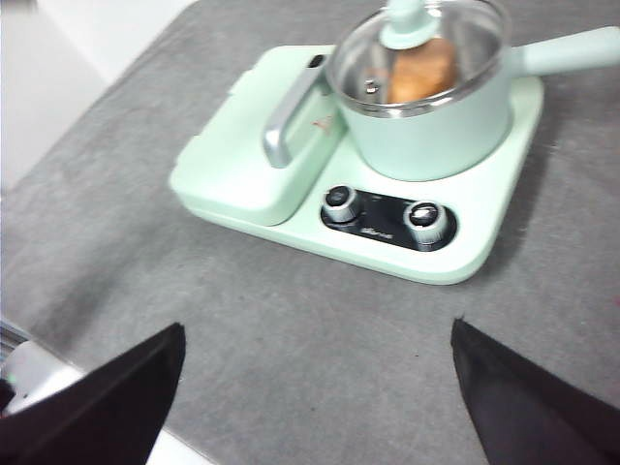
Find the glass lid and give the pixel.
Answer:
[418, 44]

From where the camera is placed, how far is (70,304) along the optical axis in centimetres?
56.0

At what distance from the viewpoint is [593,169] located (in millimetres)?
418

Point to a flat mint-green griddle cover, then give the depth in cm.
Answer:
(247,156), 46.8 cm

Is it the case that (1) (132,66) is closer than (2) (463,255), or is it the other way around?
(2) (463,255)

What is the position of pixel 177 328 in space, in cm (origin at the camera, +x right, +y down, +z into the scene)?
(-3.8, 2.7, 11.9)

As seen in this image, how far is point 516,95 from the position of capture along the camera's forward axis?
42.6 cm

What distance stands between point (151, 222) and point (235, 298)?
206mm

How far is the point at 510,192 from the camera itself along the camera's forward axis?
14.98 inches

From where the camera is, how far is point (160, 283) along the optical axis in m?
0.527

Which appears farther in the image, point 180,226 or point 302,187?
point 180,226

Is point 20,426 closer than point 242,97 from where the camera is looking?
Yes

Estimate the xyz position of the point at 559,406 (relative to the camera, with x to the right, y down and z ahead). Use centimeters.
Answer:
(4.3, 3.1, 7.8)

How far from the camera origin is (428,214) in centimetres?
36.5

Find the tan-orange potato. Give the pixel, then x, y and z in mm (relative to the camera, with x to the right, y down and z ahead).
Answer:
[423, 73], at (90, -134, 371)

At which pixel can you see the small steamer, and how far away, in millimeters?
(436, 131), 356 millimeters

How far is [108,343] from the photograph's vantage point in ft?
1.639

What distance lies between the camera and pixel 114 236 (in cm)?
60.8

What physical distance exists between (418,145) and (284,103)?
0.149 m

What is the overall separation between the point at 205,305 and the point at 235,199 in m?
0.129

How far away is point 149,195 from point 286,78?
0.270m
